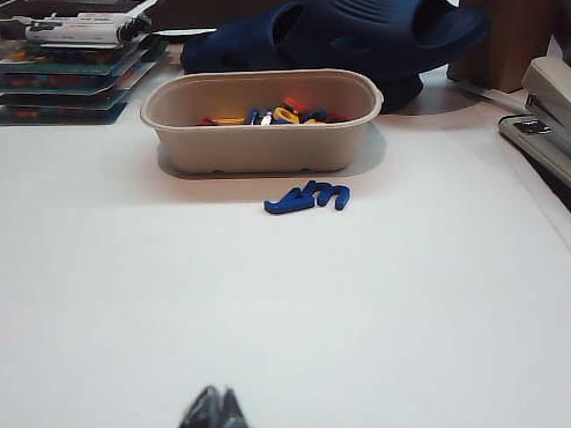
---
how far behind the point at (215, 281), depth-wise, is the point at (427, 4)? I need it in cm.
16.8 cm
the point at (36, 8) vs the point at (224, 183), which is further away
the point at (36, 8)
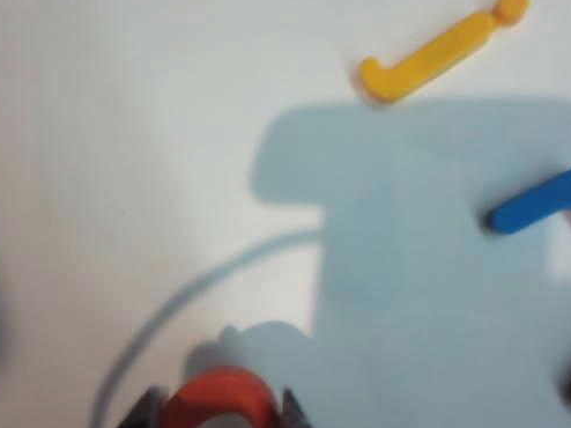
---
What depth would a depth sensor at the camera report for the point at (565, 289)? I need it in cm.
12.3 cm
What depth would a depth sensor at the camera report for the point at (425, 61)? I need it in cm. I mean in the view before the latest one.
45.6 cm
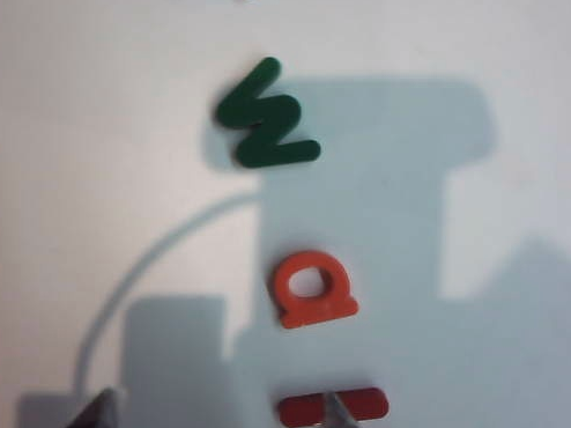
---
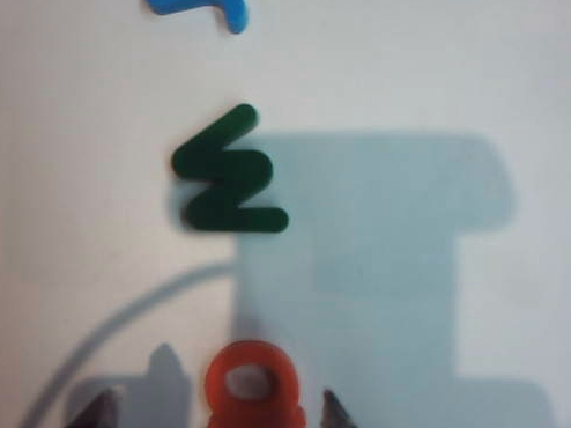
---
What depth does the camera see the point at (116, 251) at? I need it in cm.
13.0 cm
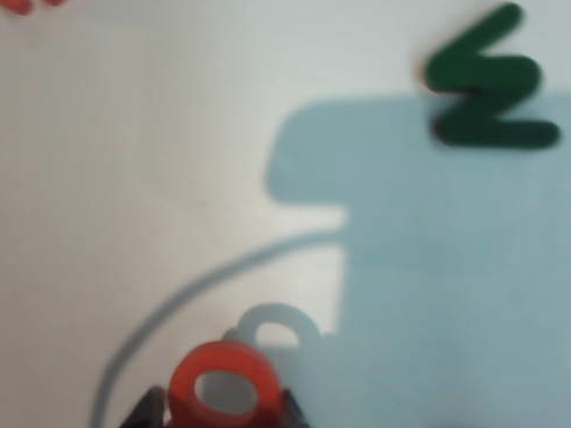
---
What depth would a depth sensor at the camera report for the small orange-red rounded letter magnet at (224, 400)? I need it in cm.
13.7 cm
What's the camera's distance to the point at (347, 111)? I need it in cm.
12.8 cm
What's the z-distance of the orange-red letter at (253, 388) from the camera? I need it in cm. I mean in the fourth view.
12.9 cm
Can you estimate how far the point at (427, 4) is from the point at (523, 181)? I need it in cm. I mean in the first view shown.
19.5 cm
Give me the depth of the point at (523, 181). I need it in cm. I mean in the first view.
40.1 cm
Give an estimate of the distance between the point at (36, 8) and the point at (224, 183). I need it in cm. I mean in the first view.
34.8 cm
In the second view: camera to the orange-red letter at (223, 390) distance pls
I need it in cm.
10.2 cm
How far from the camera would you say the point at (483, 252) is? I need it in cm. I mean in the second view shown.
12.6 cm
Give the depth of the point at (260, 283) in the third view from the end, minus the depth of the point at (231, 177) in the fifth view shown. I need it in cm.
2.5 cm
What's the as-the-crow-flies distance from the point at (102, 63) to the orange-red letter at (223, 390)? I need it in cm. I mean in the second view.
9.8 cm
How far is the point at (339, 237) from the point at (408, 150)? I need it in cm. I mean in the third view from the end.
3.3 cm
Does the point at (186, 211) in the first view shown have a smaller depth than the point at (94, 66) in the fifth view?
no
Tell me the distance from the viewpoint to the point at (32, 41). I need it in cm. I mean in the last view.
14.4 cm
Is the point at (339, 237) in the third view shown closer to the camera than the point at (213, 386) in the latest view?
no
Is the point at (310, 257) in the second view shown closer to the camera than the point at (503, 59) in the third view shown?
yes
